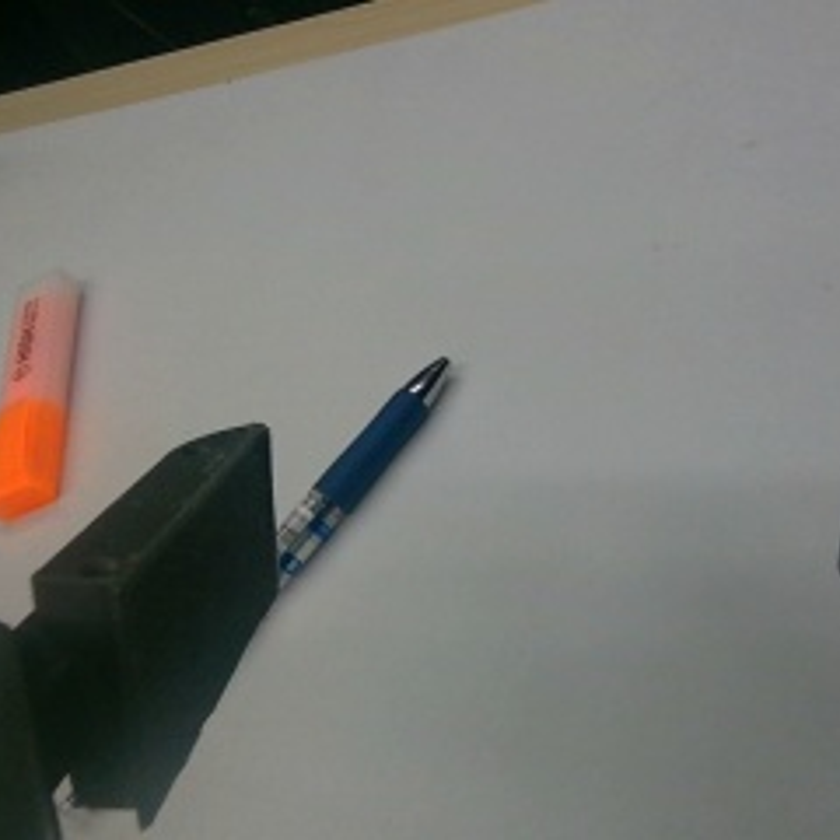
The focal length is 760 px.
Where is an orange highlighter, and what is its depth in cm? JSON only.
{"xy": [22, 446], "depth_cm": 25.7}
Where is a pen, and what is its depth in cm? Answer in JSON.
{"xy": [358, 467], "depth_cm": 20.9}
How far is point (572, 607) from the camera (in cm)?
17.6
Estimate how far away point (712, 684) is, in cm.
15.6
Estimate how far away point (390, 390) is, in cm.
23.3
